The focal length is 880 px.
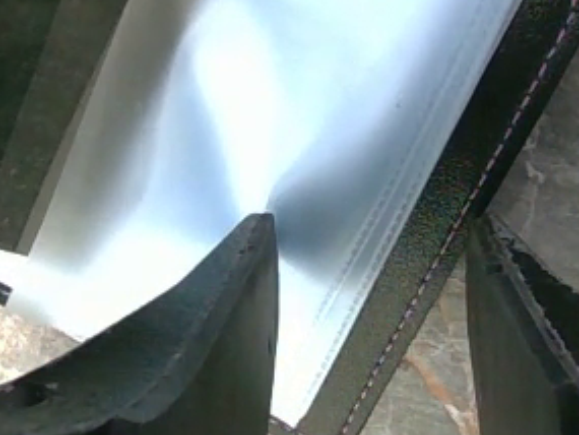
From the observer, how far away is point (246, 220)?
0.14 metres

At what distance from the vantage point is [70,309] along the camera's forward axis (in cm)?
17.3

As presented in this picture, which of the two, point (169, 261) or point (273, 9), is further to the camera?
point (169, 261)

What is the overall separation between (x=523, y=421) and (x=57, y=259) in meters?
0.10

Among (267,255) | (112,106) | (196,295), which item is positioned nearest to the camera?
(196,295)

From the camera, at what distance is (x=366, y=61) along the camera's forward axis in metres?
0.14

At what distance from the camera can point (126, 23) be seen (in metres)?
0.14

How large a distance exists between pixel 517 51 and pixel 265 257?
0.05 metres

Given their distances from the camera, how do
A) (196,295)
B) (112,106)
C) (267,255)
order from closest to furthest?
(196,295), (267,255), (112,106)

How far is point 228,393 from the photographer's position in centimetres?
9.6

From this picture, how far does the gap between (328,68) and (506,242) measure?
0.04 metres

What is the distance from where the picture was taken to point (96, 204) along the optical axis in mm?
161

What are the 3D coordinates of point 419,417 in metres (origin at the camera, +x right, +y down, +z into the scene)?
(0.025, 0.038, 0.170)

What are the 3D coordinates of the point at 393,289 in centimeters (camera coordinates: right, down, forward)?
(1.9, 1.2, 15.6)

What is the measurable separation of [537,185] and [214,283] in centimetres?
6.2

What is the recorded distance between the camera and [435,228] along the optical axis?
14.9cm

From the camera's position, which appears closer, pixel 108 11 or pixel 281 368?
pixel 108 11

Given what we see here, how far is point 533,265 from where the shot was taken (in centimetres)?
11.5

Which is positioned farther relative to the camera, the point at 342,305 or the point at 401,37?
the point at 342,305

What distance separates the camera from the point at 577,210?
0.478ft

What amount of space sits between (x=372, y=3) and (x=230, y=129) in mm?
33

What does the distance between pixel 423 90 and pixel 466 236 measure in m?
0.03

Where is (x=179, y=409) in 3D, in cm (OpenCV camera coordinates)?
(-0.9, 1.6, 7.6)
